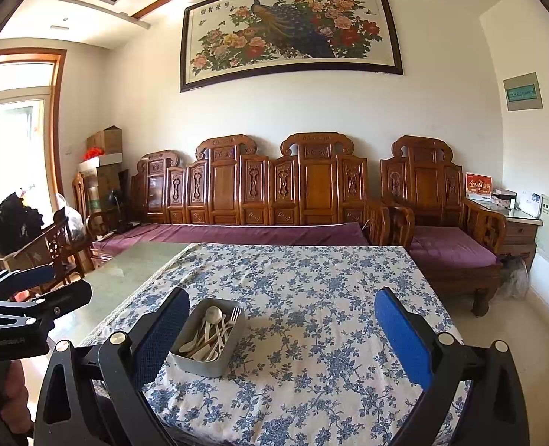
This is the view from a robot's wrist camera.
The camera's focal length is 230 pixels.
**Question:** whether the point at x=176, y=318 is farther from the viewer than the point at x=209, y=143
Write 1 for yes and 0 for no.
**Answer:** 0

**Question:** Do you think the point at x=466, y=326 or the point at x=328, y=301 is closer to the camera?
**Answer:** the point at x=328, y=301

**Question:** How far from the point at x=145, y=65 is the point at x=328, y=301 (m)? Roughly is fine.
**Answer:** approximately 2.56 m

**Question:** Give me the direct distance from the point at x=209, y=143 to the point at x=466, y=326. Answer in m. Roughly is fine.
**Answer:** approximately 2.15 m

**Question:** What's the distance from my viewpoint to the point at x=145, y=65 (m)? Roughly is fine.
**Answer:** approximately 1.63 m

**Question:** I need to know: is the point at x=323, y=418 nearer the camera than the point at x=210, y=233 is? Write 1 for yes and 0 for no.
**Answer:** 1

